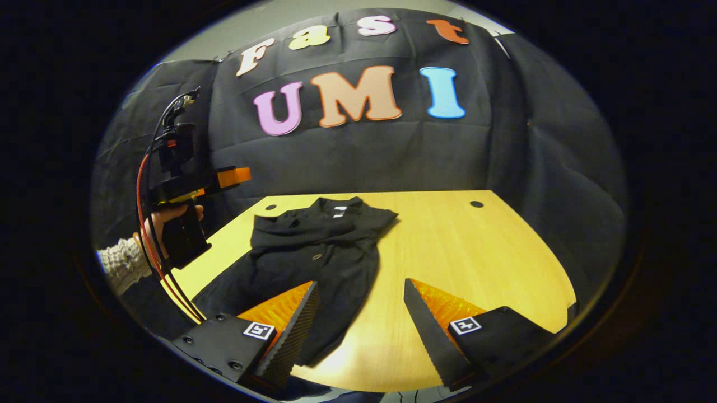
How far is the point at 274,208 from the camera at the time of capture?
0.739m

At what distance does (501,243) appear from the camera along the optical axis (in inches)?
13.72

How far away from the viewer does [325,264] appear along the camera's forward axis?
0.373 m

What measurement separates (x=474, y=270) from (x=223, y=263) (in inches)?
23.70

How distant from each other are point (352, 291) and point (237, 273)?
0.896ft

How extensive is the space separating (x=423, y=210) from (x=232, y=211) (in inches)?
44.80

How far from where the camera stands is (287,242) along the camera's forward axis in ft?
1.403

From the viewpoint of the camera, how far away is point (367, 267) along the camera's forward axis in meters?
0.350

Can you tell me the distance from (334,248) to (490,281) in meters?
0.350

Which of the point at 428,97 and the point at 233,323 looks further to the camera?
the point at 428,97

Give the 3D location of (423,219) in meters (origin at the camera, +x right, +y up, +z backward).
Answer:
(0.200, 0.001, -0.511)

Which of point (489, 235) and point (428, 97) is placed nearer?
point (489, 235)

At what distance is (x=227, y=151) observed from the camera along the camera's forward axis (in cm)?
77.2

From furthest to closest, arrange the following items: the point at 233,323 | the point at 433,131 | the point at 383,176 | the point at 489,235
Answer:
1. the point at 383,176
2. the point at 433,131
3. the point at 489,235
4. the point at 233,323

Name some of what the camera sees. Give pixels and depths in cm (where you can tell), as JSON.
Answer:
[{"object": "small round button", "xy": [317, 257], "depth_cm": 39.8}, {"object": "yellow wooden table", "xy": [465, 263], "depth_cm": 31.9}, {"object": "small white tag", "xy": [340, 211], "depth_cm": 62.2}, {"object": "light knitted sleeve", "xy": [121, 263]}]

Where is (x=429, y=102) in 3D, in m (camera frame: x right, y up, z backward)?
(0.309, 0.544, -0.569)

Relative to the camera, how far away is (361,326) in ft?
0.771

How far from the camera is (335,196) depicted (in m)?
0.812
